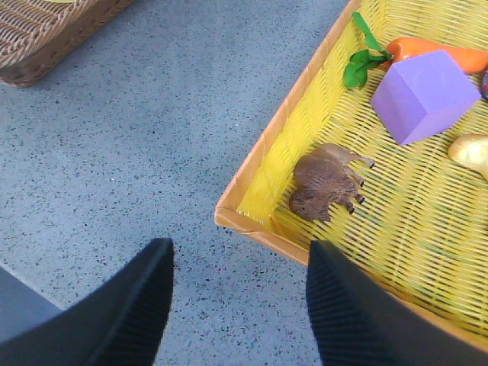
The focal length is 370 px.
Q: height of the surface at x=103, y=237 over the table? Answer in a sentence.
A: It's 0.00 m up.
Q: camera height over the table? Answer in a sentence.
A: The camera is at 0.31 m.
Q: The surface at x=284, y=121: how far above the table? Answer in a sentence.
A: It's 0.07 m up.
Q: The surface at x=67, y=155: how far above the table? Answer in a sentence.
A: Its height is 0.00 m.
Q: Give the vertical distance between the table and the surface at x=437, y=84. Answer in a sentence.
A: It's 0.06 m up.
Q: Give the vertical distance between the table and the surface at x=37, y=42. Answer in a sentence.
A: It's 0.04 m up.
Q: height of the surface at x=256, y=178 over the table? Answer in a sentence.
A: It's 0.07 m up.
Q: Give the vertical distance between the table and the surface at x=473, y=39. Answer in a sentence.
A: It's 0.02 m up.
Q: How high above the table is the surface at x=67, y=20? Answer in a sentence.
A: It's 0.04 m up.
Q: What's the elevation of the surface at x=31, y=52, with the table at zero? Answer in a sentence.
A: It's 0.04 m up.
